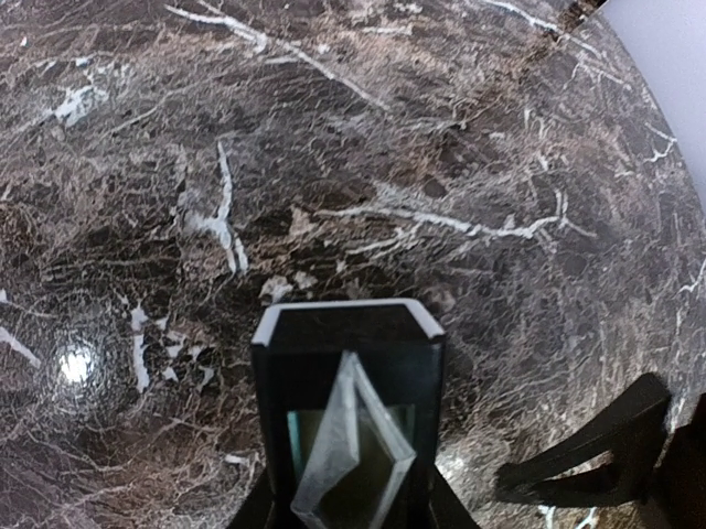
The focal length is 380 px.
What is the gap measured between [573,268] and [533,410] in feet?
0.355

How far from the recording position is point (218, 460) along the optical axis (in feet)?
0.493

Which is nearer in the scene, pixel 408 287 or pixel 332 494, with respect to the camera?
pixel 332 494

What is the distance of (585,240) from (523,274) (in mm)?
83

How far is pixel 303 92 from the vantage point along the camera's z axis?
0.207 m

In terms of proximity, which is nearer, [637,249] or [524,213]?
[524,213]

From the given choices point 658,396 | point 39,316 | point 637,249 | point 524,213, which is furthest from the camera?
point 637,249

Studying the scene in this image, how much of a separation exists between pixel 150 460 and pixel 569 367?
257 millimetres

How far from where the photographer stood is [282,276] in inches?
7.06

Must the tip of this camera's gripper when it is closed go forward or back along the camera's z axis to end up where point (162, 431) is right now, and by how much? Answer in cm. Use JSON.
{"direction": "forward", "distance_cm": 5.3}

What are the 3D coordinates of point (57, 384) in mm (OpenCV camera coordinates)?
(-132, 55, 134)

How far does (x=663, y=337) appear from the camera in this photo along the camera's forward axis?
0.888 ft

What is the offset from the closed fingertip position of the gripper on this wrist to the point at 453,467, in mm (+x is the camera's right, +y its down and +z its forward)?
(58, 57, 90)

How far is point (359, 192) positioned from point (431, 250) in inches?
2.04

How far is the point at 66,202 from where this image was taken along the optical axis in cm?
15.3

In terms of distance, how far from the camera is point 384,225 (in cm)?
20.2

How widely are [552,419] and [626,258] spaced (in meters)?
0.168

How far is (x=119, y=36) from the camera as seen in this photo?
18.0cm

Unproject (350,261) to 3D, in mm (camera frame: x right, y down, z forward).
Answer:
(3, -2, 191)

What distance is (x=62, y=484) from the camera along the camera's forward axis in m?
0.123

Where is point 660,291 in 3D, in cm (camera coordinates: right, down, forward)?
(31.3, 2.5, 28.3)

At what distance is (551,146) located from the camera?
26.8cm

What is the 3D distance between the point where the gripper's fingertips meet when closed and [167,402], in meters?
0.100

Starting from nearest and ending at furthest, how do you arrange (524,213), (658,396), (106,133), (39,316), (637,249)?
(658,396), (39,316), (106,133), (524,213), (637,249)

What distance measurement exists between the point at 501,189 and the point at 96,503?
296 mm

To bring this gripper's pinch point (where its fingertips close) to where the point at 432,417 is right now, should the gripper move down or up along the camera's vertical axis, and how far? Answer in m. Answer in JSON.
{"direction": "up", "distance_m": 0.031}

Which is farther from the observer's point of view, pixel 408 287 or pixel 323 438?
pixel 408 287
